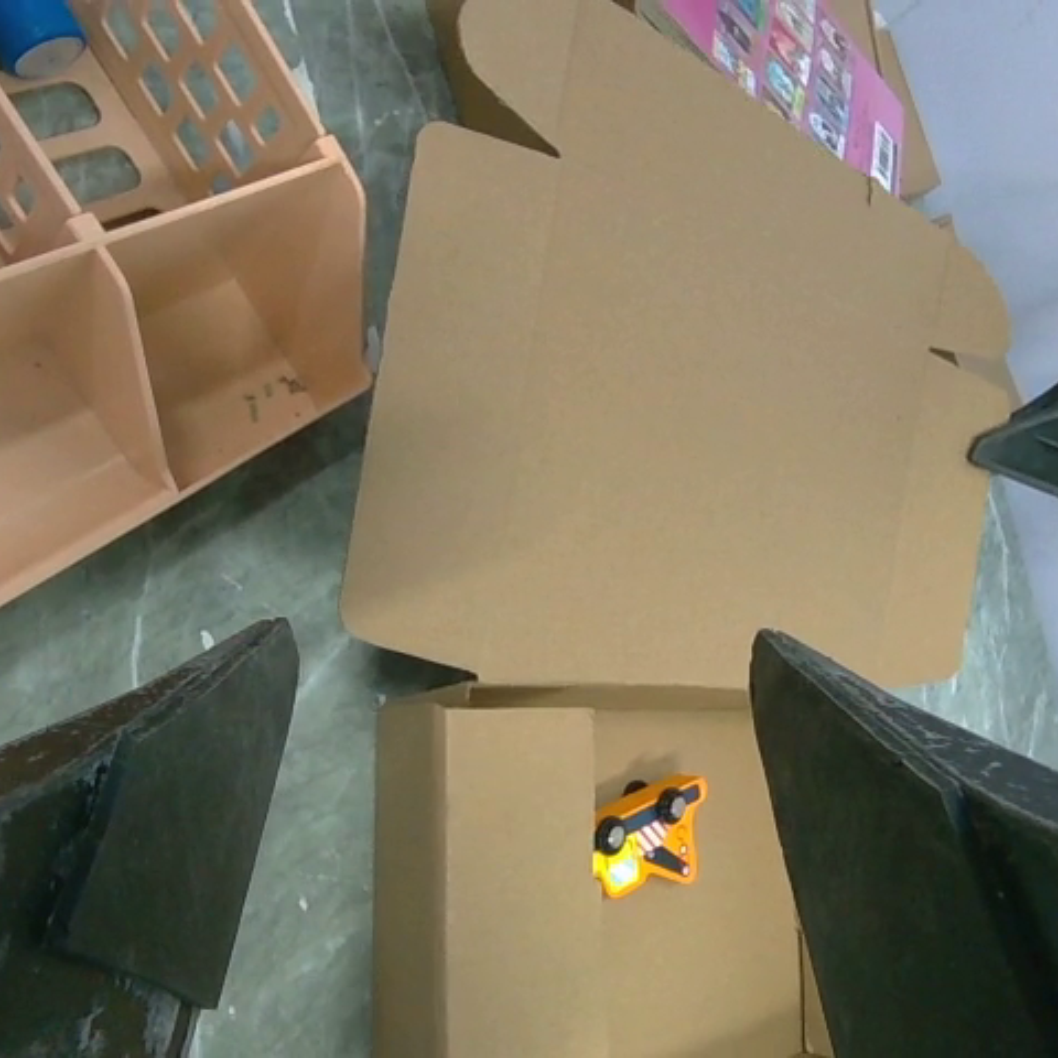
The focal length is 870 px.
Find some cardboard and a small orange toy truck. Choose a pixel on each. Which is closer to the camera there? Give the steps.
Cardboard: pixel (675, 419), depth: about 32.9 cm
Small orange toy truck: pixel (646, 827), depth: about 37.8 cm
Depths: 32.9 < 37.8
Answer: cardboard
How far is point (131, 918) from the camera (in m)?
0.09
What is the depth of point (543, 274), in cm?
28.9
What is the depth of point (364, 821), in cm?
32.0
